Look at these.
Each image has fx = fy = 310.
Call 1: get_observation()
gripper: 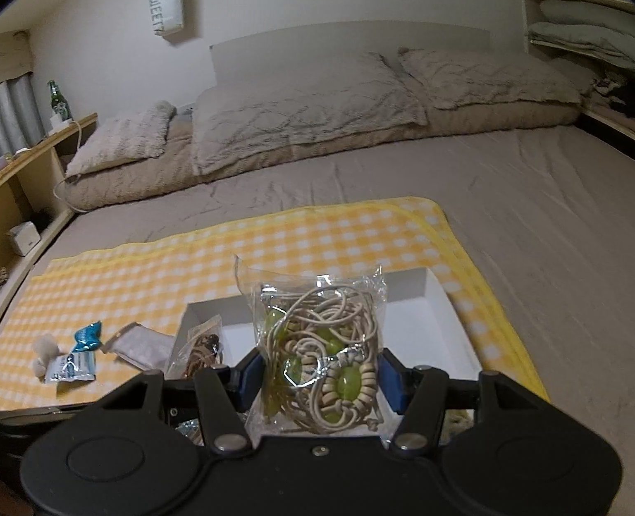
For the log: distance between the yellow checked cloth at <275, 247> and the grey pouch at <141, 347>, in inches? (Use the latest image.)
10.8 inches

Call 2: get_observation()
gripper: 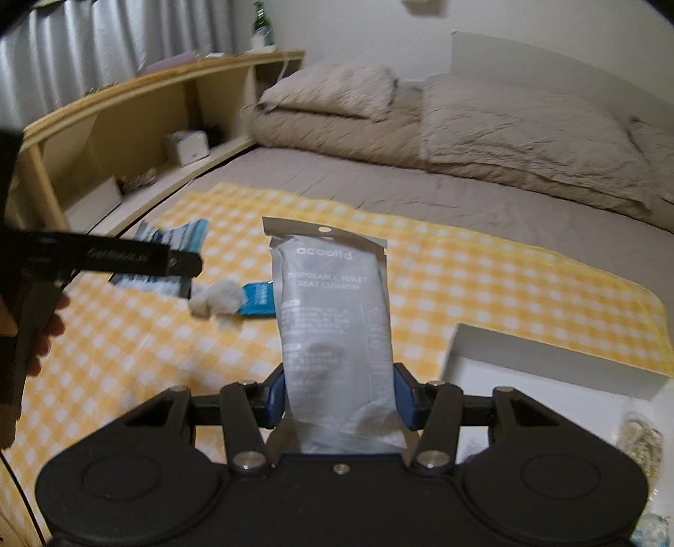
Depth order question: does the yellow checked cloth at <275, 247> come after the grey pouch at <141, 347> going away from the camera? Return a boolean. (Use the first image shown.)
true

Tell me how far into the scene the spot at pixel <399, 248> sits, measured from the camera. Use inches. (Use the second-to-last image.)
18.7 inches

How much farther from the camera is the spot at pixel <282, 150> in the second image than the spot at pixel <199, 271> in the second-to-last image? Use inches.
13.3 inches

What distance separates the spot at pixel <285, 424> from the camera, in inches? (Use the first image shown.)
4.4 inches

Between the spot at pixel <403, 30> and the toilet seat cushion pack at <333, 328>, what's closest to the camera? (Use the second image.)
the toilet seat cushion pack at <333, 328>

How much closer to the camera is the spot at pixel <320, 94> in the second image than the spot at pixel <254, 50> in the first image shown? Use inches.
7.7 inches

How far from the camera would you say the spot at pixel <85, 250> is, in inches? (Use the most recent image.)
4.5 inches

